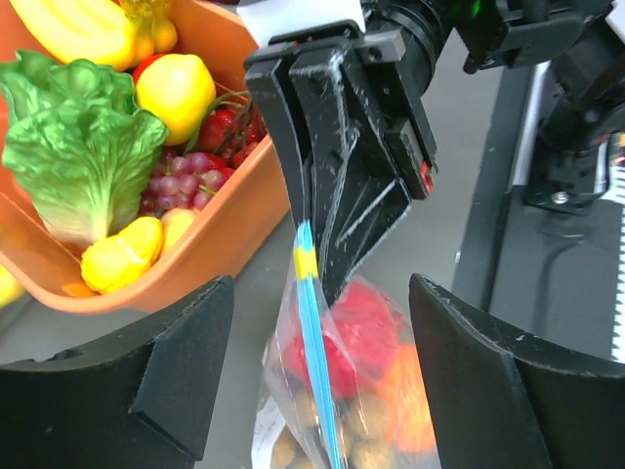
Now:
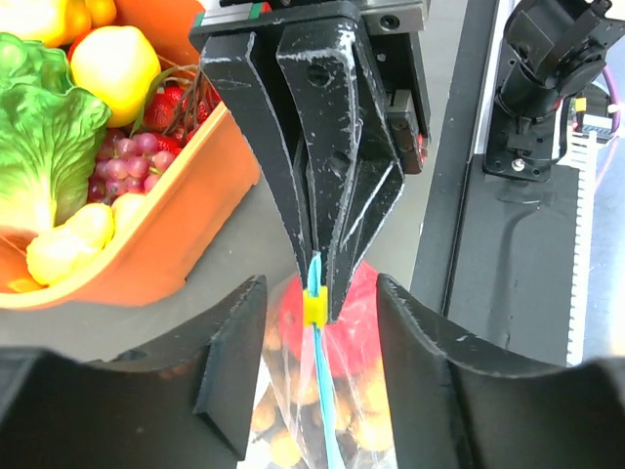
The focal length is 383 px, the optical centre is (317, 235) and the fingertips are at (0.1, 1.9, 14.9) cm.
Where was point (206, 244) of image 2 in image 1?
[244, 262]
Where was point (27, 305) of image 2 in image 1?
[81, 309]
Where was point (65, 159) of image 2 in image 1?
[125, 174]
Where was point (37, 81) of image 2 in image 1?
[108, 103]
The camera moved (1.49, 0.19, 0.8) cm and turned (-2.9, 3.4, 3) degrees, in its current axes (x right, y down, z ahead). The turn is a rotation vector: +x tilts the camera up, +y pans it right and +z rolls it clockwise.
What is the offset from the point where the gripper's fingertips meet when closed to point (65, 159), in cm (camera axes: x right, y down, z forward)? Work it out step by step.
Match in image 1: (125, 174)
Lens distortion: small
With the camera's turn undone = (125, 174) rotated by (2.9, -3.4, -3) degrees = (90, 163)
Disparity in x = 90 - 65 = 25 px
Pixels from centre = 90 - 317 = -227 px
Depth = (focal length * move right - pixels from centre * move ahead) / disparity = (383 * 1.49 - (-227) * 0.8) / 25 = (570.67 - (-181.6)) / 25 = 752.27 / 25 = 30.1 cm
Right of the camera: about -20.1 cm
Down from the camera: about -6.0 cm
From the fingertips = (right, down, depth) - fingertips = (-20.1, -6.0, 30.1) - (0.1, 1.9, 14.9) = (-20.2, -7.9, 15.2) cm
Between the fingers? no
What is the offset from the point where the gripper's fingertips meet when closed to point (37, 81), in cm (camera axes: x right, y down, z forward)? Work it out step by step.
Match in image 1: (108, 103)
Lens distortion: small
With the camera's turn undone = (108, 103) rotated by (2.9, -3.4, -3) degrees = (66, 88)
Disparity in x = 66 - 37 = 29 px
Pixels from centre = 66 - 317 = -251 px
Depth = (focal length * move right - pixels from centre * move ahead) / disparity = (383 * 1.49 - (-251) * 0.8) / 29 = (570.67 - (-200.8)) / 29 = 771.47 / 29 = 26.6 cm
Right of the camera: about -19.7 cm
Down from the camera: about -10.8 cm
From the fingertips = (right, down, depth) - fingertips = (-19.7, -10.8, 26.6) - (0.1, 1.9, 14.9) = (-19.8, -12.7, 11.7) cm
Between the fingers? no
